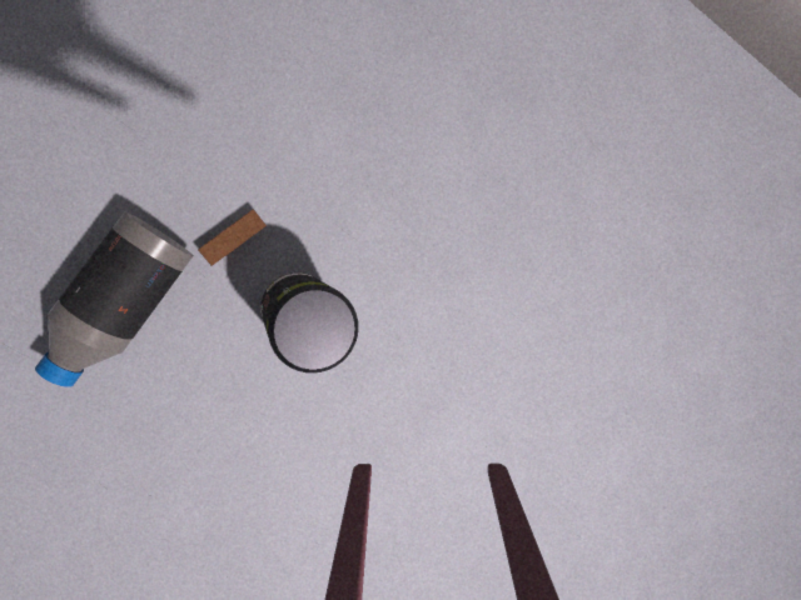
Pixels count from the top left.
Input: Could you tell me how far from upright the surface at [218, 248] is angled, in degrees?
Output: 90 degrees.
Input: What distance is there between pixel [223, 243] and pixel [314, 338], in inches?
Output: 5 inches.
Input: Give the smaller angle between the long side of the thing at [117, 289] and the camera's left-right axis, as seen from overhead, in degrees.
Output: 53 degrees.
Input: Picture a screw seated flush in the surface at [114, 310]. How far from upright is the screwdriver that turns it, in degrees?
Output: 17 degrees.
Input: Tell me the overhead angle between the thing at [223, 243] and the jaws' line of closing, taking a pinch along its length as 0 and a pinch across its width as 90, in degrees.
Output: 37 degrees.
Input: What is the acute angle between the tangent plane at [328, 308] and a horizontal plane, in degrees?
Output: 0 degrees.
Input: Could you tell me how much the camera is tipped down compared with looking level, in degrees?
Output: 71 degrees.
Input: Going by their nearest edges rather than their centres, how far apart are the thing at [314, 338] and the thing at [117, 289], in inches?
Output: 3 inches.
